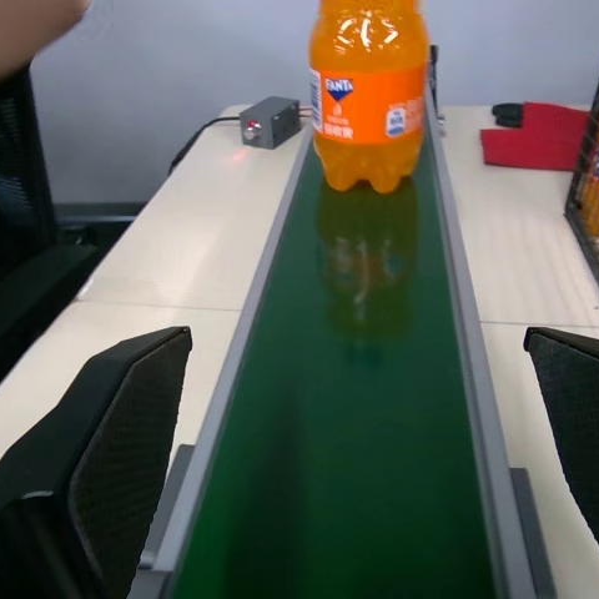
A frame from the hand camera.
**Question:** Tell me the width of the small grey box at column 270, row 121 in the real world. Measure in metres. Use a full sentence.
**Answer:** The small grey box at column 270, row 121 is approximately 0.069 m in width.

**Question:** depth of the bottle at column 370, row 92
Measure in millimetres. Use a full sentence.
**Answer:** The camera is separated from the bottle at column 370, row 92 by 258 mm.

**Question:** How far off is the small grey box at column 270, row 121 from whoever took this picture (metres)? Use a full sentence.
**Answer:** The distance between the lens and the small grey box at column 270, row 121 is 0.526 m.

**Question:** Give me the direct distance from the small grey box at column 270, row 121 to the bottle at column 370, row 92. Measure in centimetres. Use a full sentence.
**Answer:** Between the small grey box at column 270, row 121 and the bottle at column 370, row 92, the distance is 29.0 cm.

